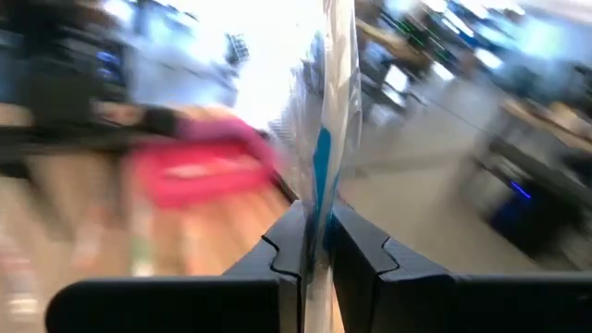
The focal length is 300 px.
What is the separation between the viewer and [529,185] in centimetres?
223.6

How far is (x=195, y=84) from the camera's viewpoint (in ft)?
9.60

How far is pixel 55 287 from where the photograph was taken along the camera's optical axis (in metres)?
0.36

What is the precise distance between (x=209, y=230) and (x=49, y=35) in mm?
352

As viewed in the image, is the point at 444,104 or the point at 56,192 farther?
the point at 444,104

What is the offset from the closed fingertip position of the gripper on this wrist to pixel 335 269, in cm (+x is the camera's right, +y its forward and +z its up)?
(0.2, -1.8, -1.4)

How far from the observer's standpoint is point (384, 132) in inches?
131.20

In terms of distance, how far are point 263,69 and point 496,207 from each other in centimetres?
286.1

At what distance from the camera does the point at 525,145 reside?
249.1 centimetres

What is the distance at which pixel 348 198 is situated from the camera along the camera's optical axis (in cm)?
215.6

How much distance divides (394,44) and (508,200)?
1946 millimetres

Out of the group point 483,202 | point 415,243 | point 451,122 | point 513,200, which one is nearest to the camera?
point 415,243

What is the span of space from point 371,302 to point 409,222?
2262 mm

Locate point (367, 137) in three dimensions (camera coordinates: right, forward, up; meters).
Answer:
(0.752, 3.097, 0.273)

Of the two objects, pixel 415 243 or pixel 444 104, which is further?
pixel 444 104

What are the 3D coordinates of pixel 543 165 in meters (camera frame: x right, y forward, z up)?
(1.910, 2.283, -0.009)

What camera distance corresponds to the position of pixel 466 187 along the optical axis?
2844 mm

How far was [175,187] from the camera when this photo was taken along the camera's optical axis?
49.6 cm

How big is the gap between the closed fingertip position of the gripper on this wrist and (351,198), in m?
2.10

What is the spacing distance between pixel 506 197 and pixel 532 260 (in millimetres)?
486

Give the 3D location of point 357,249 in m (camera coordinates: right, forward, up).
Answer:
(0.015, 0.071, -0.020)

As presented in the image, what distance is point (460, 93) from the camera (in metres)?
4.04

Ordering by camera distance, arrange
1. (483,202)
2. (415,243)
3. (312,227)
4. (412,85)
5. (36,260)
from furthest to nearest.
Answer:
(412,85) > (483,202) > (415,243) > (36,260) > (312,227)

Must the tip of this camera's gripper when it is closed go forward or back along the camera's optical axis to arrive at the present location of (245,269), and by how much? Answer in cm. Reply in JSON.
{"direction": "back", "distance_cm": 4.9}

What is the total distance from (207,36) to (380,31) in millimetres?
1954

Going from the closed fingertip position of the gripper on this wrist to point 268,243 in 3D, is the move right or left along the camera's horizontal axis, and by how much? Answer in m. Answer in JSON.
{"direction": "left", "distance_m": 0.017}

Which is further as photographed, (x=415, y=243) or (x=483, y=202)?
(x=483, y=202)
